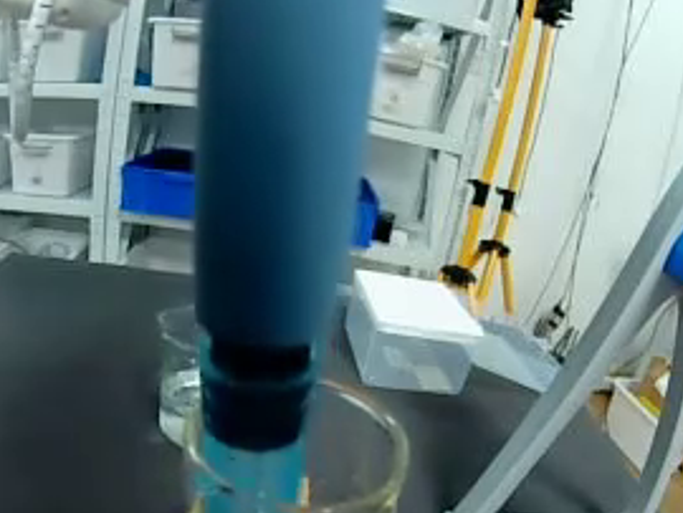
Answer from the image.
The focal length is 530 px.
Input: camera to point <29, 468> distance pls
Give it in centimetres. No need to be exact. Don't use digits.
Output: twenty-seven centimetres
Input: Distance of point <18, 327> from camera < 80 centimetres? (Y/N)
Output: Y
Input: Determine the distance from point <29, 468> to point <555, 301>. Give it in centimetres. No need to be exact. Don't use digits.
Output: two hundred sixty centimetres
